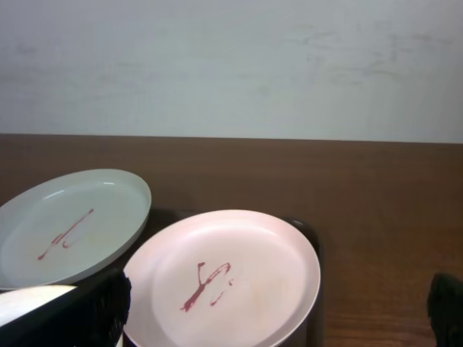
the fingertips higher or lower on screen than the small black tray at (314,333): Higher
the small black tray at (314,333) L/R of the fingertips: Right
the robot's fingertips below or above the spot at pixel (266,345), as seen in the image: Above
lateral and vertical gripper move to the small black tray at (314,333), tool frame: 3.1 centimeters to the right; 16.1 centimeters down
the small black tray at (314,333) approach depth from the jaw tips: 11.1 centimeters
